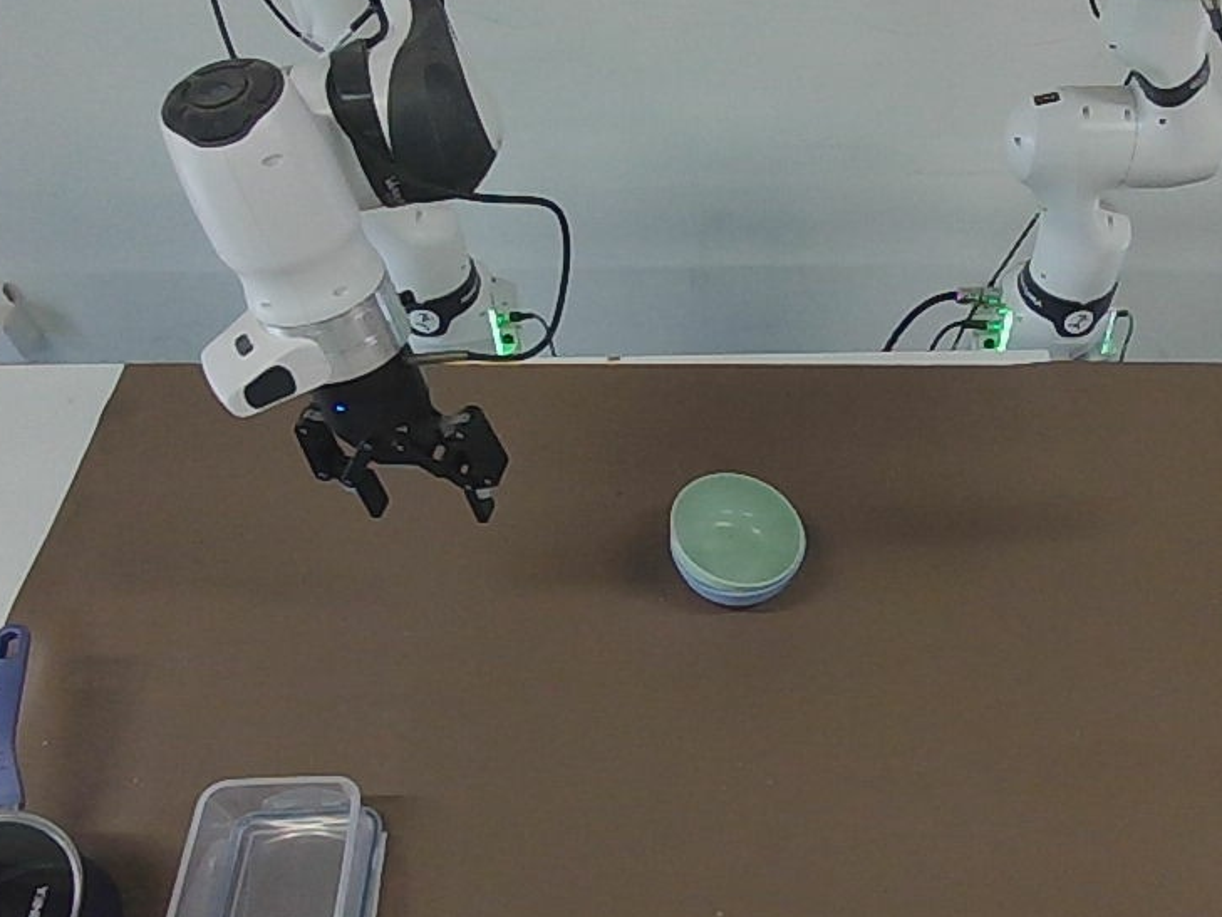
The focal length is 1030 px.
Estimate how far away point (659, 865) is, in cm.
88.8
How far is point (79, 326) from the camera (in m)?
1.93
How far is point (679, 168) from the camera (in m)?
1.73
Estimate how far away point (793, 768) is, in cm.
94.3
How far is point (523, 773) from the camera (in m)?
0.94
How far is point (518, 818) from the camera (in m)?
0.91
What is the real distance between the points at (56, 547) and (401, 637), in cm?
39.1
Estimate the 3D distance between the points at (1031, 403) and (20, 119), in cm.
161.5
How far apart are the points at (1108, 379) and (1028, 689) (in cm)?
45.1
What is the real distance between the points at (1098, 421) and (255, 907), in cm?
99.6
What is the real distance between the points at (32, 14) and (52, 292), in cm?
54.4
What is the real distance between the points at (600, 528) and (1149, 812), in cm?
60.5
